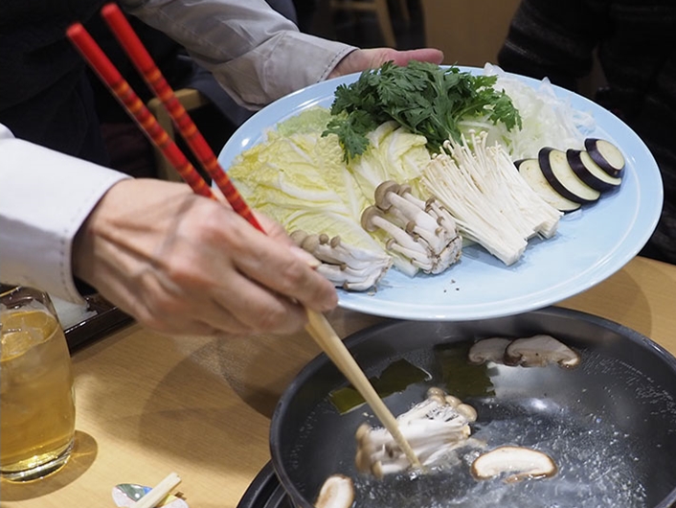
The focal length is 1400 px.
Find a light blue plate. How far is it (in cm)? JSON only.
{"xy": [482, 271], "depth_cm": 95.9}
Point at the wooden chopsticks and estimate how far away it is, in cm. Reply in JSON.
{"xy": [215, 176], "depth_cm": 74.7}
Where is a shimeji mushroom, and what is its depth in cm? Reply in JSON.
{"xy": [418, 433], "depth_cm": 84.6}
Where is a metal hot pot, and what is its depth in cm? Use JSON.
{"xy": [540, 394], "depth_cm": 90.8}
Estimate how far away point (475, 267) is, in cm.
96.4
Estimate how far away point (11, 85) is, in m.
1.079
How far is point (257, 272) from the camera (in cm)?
74.2
